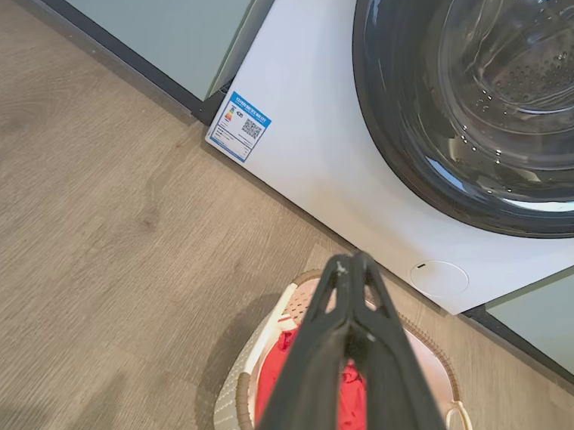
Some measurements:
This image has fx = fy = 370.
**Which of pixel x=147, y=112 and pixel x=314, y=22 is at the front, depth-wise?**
pixel x=314, y=22

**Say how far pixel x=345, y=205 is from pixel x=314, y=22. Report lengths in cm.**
30

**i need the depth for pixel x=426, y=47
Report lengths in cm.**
41

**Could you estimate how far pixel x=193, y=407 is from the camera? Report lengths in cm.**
47

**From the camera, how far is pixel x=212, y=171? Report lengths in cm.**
67

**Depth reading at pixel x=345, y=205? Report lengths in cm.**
64

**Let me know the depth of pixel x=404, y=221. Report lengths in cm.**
60

